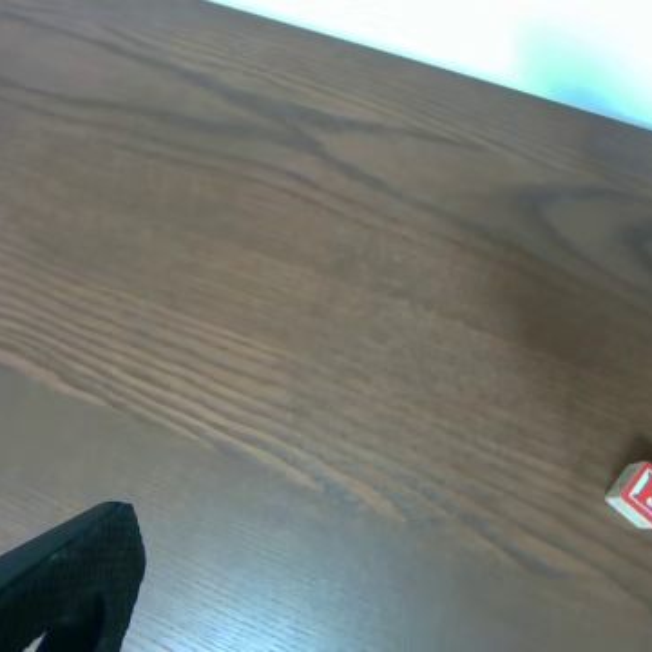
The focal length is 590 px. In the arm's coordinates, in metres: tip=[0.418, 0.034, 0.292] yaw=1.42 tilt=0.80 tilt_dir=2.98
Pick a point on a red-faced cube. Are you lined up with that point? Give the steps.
Red-faced cube: at (645, 495)
Where the gripper would land if lowered vertically: (394, 534)
Offset right in the image ≈ 0.153 m
Offset up in the image ≈ 0.025 m
Image right, in the arm's axes = (cos(yaw), sin(yaw)) = (cos(1.42), sin(1.42)) = (0.150, 0.989)
Image up, in the arm's axes = (-sin(yaw), cos(yaw)) = (-0.989, 0.150)
Move = offset right × image right + offset up × image up = 0.153 × (0.150, 0.989) + 0.025 × (-0.989, 0.150) = (-0.002, 0.155) m
Goal = tip + move = (0.418, 0.034) + (-0.002, 0.155) = (0.416, 0.189) m
Distance to move = √((-0.002)² + 0.155²) = 0.155 m
Lined up (within 0.02 m)? 0.155 ≥ 0.02, so no
